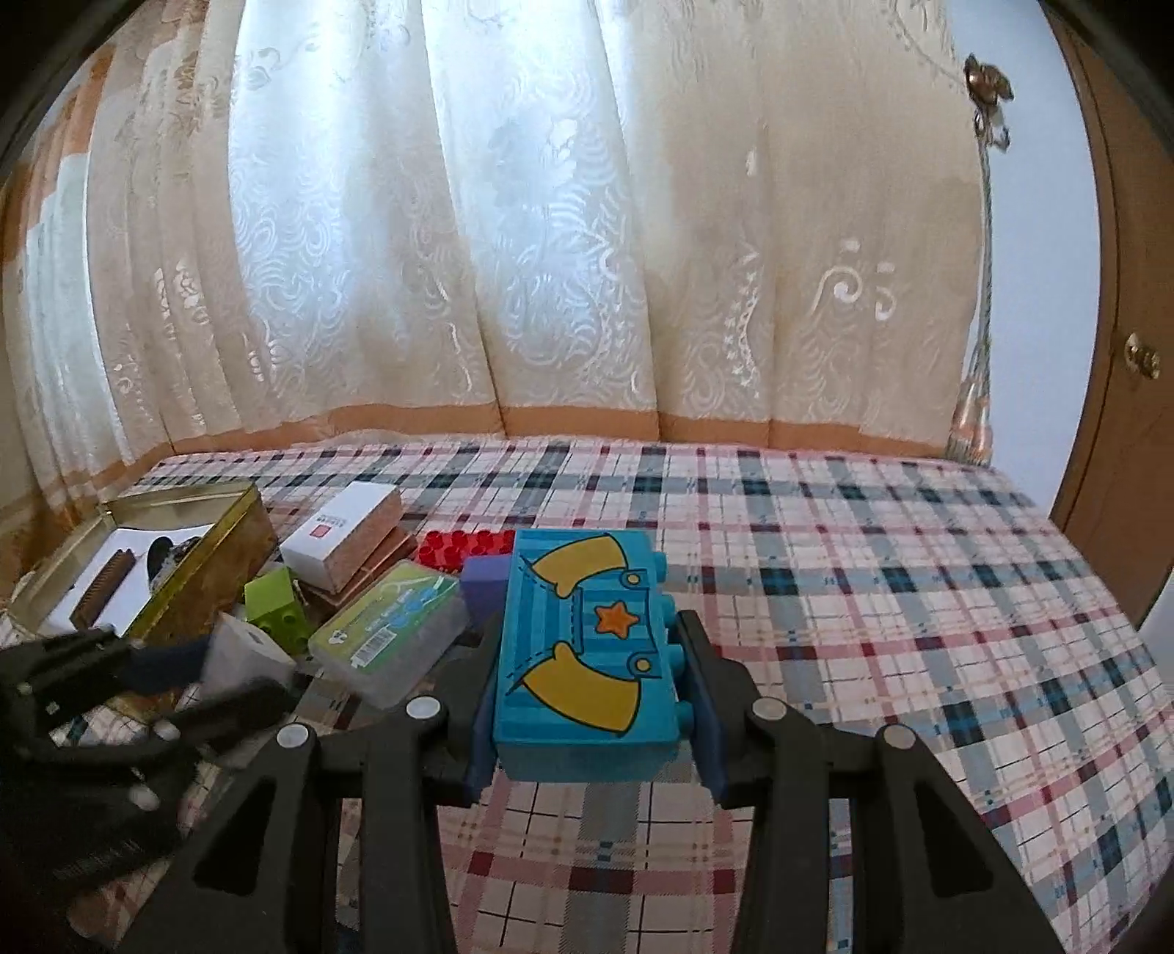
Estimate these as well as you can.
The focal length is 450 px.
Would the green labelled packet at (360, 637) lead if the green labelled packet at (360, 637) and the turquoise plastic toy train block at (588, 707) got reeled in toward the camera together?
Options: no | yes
no

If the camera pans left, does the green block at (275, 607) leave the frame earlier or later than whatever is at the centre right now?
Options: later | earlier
later

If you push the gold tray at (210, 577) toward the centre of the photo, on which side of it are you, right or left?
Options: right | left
left

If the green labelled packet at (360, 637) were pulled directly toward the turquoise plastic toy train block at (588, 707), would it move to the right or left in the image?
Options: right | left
right

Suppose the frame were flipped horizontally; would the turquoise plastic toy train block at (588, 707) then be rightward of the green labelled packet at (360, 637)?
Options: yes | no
no

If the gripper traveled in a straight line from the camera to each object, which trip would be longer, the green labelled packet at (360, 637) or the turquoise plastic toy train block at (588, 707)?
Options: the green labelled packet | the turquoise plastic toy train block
the green labelled packet

